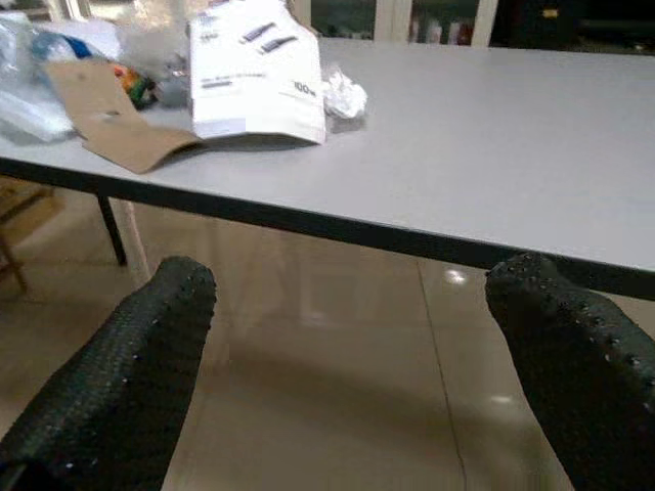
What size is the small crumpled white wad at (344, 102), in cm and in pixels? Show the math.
True span: about 3.7 cm
Endpoints: (344, 74), (344, 120)
Apparent span = 120 - 74 = 46 px
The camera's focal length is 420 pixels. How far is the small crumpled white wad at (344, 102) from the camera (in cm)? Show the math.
Depth = focal length * true span / apparent span = 420 * 3.7 / 46 = 33.8 cm
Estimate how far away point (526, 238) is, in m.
0.21
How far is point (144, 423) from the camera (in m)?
0.06
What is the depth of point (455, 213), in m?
0.23
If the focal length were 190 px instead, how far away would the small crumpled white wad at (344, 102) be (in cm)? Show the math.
Depth = focal length * true span / apparent span = 190 * 3.7 / 46 = 15.3 cm
